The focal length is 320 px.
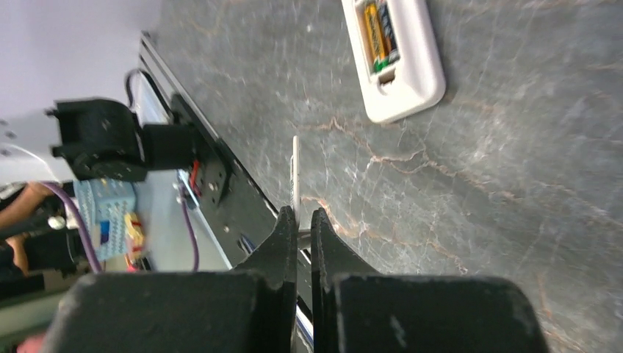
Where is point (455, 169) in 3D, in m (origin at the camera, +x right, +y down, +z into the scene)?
(0.082, -0.005, 0.177)

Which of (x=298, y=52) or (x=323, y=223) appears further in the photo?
(x=298, y=52)

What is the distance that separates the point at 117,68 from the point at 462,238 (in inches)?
26.42

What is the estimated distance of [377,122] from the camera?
0.215m

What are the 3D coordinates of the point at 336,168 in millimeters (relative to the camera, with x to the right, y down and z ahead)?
(20, -7, 247)

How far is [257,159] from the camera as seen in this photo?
33.1cm

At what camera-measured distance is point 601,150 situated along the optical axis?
131 millimetres

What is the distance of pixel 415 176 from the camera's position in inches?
7.75

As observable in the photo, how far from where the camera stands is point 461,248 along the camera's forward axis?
0.587 feet

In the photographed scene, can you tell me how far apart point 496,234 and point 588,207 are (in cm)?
4.0

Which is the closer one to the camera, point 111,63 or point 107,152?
point 107,152

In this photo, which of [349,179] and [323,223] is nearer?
[323,223]

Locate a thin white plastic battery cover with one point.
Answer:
[296, 173]

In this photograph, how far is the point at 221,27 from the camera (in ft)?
1.199

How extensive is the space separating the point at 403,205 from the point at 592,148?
0.098 meters

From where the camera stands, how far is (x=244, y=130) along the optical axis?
34.6cm

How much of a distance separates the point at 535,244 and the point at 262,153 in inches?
9.36

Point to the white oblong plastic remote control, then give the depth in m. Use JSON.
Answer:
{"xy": [397, 62], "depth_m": 0.175}

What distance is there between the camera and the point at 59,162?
12.35 inches
